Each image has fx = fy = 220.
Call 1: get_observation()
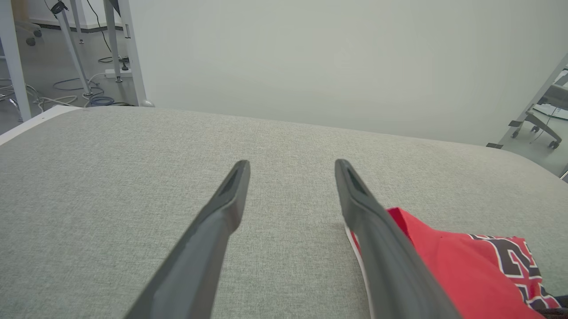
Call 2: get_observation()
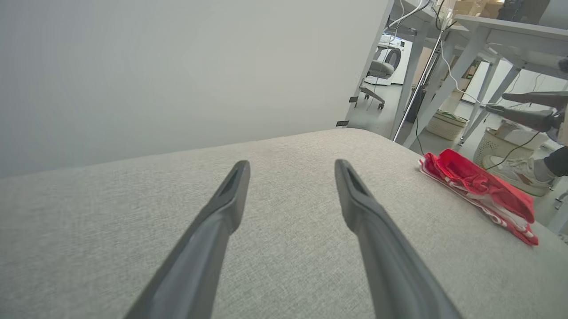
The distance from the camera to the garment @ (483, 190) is 32.6 centimetres.
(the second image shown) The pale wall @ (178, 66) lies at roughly 43.4 centimetres from the camera.
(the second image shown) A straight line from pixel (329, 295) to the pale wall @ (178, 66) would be 46.4 centimetres long.
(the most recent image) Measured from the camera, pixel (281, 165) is 32.1 centimetres away.
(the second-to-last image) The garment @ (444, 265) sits 18.8 centimetres from the camera.
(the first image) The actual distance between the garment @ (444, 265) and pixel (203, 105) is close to 68.0 centimetres.
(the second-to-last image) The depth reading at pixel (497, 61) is 56.7 centimetres.
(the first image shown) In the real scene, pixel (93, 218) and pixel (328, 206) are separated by 24.1 centimetres, point to point.
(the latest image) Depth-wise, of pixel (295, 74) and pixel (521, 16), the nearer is pixel (295, 74).
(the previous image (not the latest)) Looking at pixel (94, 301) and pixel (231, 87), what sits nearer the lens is pixel (94, 301).
